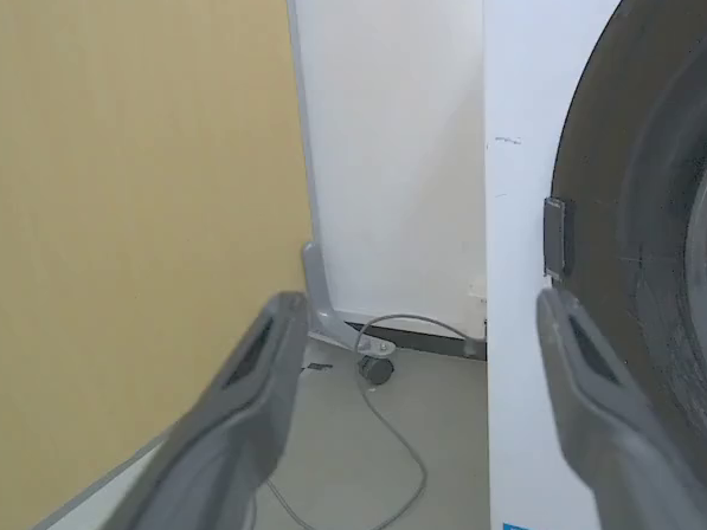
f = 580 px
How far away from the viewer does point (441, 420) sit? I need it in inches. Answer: 39.5 inches.
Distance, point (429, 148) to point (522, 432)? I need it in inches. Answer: 25.2 inches.
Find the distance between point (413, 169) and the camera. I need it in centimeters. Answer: 108.3 centimeters.
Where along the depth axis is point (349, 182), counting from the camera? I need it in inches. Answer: 45.6 inches.
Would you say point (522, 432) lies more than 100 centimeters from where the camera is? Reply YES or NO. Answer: NO.
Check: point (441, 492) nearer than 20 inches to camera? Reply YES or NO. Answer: NO.
